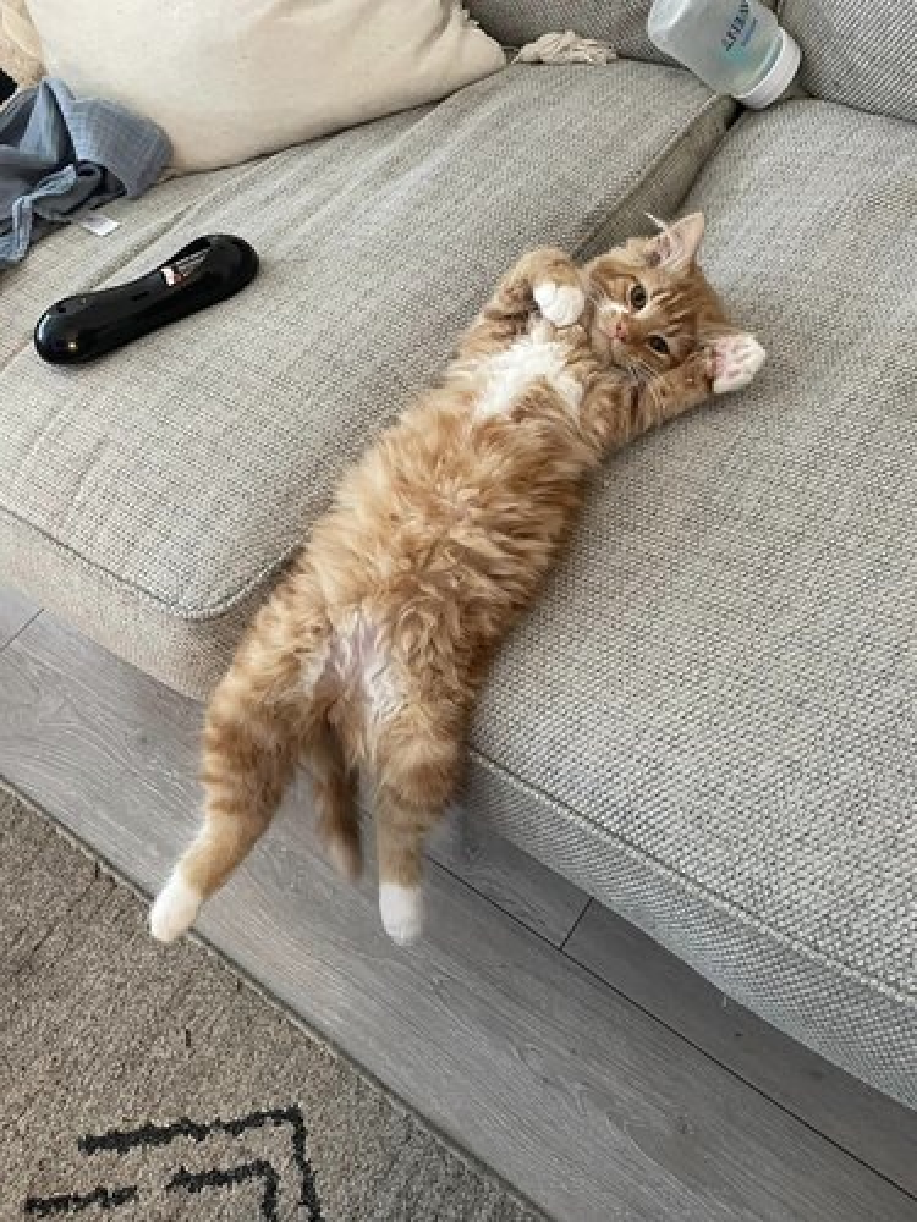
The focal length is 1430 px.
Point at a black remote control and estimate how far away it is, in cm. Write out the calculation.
Position in the image: (145, 301)
Edge pixels: (37, 350), (253, 252)
Apparent size = √((253 - 37)² + (350 - 252)²) = 237 px
Real size ≈ 15.5 cm
Depth = focal length × real size / apparent size = 1430 × 15.5 / 237 = 93.5 cm
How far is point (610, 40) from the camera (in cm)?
112.7
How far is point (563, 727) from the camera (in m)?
0.80
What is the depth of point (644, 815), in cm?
77.3
